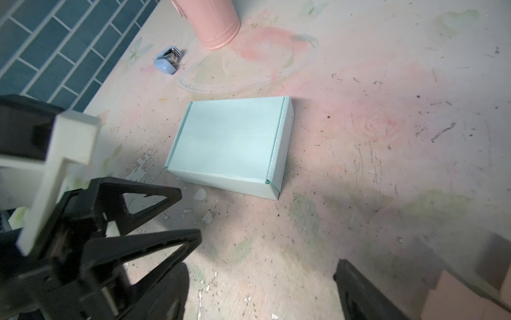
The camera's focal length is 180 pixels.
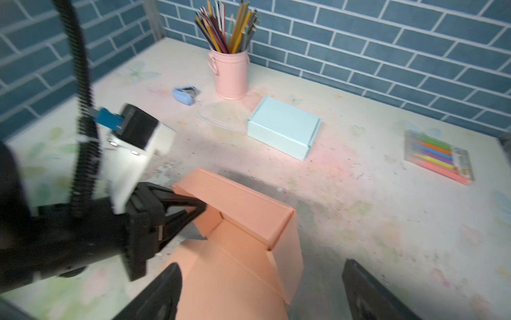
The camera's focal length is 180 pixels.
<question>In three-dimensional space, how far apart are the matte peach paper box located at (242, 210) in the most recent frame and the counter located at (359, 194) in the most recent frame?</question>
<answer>approximately 32 cm</answer>
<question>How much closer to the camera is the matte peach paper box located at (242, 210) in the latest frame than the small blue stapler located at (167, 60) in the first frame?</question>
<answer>20 cm</answer>
